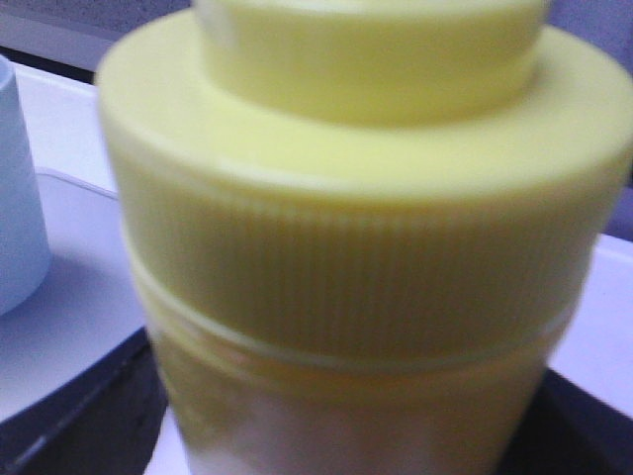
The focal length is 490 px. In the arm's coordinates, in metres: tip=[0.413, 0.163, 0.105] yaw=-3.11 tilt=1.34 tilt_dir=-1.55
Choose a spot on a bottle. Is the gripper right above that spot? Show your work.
Bottle: pixel (370, 187)
Spot straight below the gripper: (326, 360)
Gap right in the picture ≈ 0.005 m
Gap up in the picture ≈ -0.013 m, after correcting for the viewing angle (in raw pixels, the point is above the landing spot)
Picture right, in the arm's axes = (cos(yaw), sin(yaw)) = (cos(-3.11), sin(-3.11)) = (-1.000, -0.032)
Picture up, in the arm's axes = (-sin(yaw), cos(yaw)) = (0.032, -1.000)
Move = gap right * picture right + gap up * picture up = 0.005 * (-1.000, -0.032) + (-0.013) * (0.032, -1.000) = (-0.005, 0.013) m
Target = tip + move = (0.413, 0.163) + (-0.005, 0.013) = (0.408, 0.176) m
Length of the move = sqrt((-0.005)^2 + 0.013^2) = 0.014 m
Lined up (within 0.02 m)? 0.014 < 0.02, so yes
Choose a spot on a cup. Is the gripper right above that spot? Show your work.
Cup: pixel (25, 252)
Spot straight below the gripper: (326, 360)
Gap right in the picture ≈ -0.109 m
Gap up in the picture ≈ 0.067 m
Picture right, in the arm's axes = (cos(yaw), sin(yaw)) = (cos(-3.11), sin(-3.11)) = (-1.000, -0.032)
Picture up, in the arm's axes = (-sin(yaw), cos(yaw)) = (0.032, -1.000)
Move = gap right * picture right + gap up * picture up = -0.109 * (-1.000, -0.032) + 0.067 * (0.032, -1.000) = (0.111, -0.064) m
Target = tip + move = (0.413, 0.163) + (0.111, -0.064) = (0.524, 0.099) m
Length of the move = sqrt(0.111^2 + (-0.064)^2) = 0.128 m
Lined up (within 0.02 m)? 0.128 >= 0.02, so no
